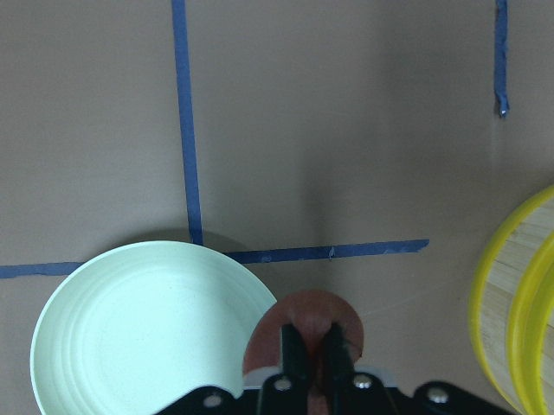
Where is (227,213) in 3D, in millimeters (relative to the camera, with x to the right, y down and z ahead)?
(-41, 3, 318)

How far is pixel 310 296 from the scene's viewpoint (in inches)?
6.41

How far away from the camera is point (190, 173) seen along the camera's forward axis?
1.028 ft

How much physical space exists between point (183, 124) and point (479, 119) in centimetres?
23.1

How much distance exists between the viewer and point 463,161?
31.9 centimetres

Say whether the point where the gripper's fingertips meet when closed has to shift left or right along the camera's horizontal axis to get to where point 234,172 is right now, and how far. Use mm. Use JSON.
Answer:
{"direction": "left", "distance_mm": 48}

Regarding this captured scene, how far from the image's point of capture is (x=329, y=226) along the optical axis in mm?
322

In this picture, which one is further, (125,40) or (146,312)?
(146,312)

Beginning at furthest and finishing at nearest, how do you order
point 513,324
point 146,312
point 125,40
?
point 146,312 > point 125,40 > point 513,324

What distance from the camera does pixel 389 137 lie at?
0.32m

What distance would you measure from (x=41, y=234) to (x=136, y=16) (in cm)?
18.3

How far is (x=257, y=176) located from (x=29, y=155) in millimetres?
175

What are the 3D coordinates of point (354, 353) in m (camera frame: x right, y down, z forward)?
(0.027, 0.052, 0.145)

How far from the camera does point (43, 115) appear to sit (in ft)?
1.00

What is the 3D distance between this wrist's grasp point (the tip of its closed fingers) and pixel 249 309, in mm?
163

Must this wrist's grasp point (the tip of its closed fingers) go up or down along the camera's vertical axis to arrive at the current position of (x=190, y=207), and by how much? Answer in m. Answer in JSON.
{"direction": "up", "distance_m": 0.059}

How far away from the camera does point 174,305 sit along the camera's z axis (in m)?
0.32

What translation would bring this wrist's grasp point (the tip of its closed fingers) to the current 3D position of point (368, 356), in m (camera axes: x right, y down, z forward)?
(0.062, 0.066, 0.175)

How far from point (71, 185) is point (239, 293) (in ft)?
0.51

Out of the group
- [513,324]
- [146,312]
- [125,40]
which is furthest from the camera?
[146,312]

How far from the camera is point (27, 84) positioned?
30.1 cm

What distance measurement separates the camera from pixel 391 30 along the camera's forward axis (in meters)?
0.30

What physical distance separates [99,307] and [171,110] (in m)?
0.17

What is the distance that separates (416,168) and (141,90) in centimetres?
22.1

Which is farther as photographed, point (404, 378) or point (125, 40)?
point (404, 378)

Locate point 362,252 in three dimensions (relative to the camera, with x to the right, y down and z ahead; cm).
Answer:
(6.7, 3.5, 32.5)
